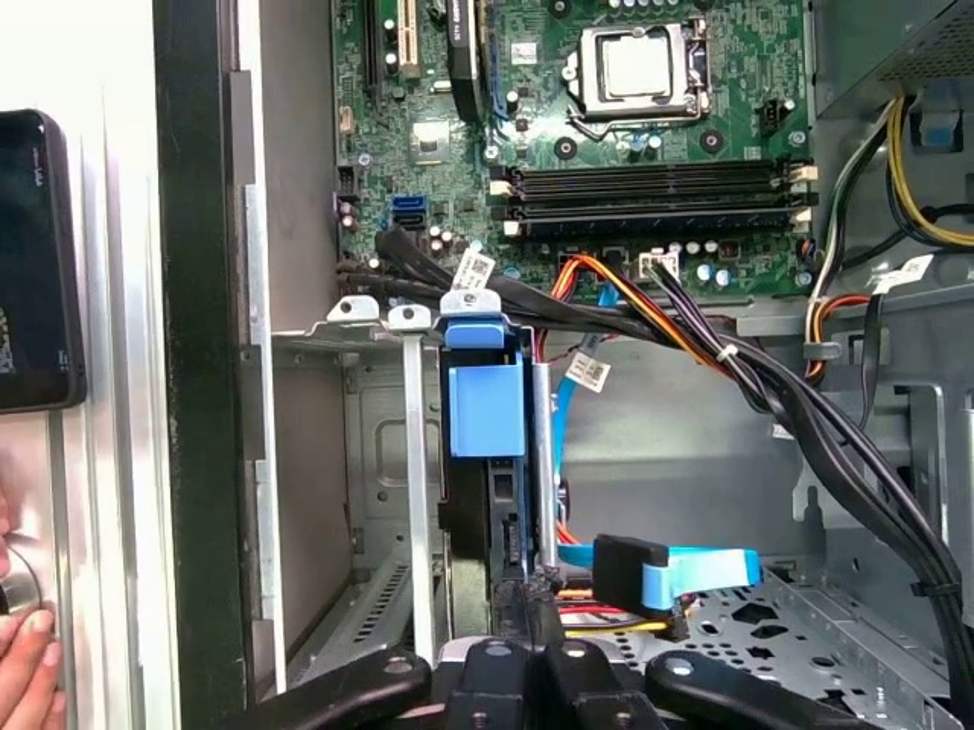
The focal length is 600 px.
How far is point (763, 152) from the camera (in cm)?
30.8
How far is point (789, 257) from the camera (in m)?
0.308
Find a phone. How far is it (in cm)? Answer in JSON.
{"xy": [31, 259], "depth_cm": 33.2}
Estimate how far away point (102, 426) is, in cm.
34.3
